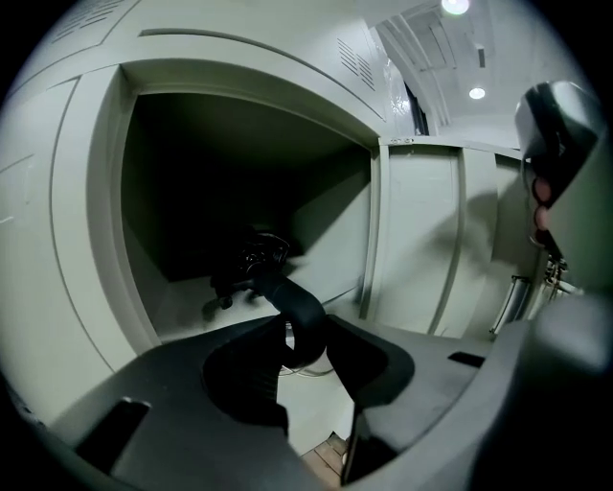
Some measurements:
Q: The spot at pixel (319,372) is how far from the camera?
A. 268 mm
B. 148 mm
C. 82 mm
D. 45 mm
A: A. 268 mm
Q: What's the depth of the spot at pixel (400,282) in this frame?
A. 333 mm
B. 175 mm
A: B. 175 mm
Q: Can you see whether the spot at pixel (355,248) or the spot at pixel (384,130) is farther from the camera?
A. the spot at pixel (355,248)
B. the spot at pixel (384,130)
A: A. the spot at pixel (355,248)
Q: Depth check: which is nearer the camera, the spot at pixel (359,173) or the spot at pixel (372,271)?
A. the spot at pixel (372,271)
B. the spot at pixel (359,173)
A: A. the spot at pixel (372,271)
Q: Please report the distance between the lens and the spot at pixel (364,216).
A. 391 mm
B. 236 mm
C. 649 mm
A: B. 236 mm
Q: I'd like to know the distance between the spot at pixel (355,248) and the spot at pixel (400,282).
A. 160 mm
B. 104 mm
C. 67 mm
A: B. 104 mm
